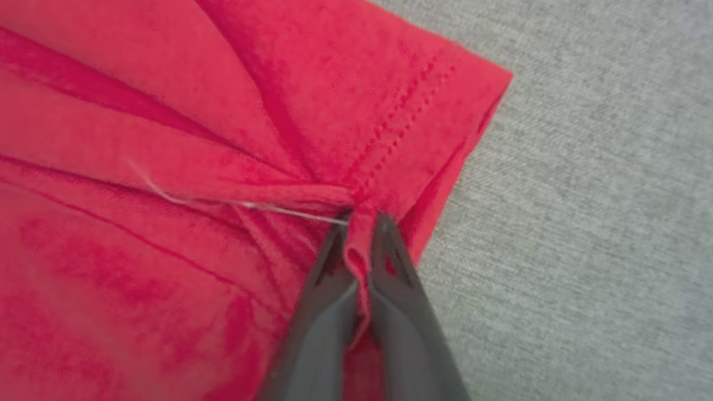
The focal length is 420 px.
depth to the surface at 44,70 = 10.2 centimetres
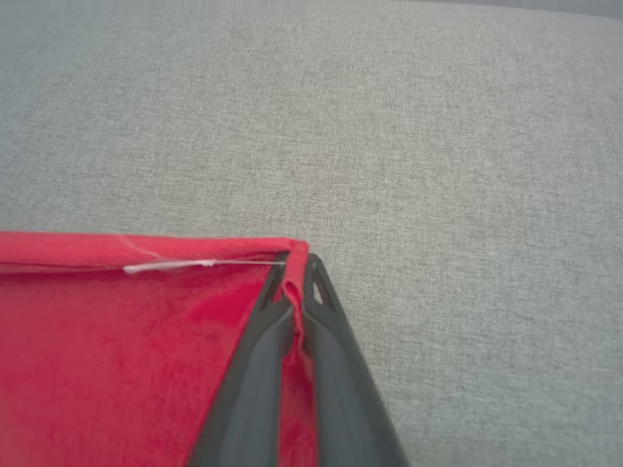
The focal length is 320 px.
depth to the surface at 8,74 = 20.8 centimetres
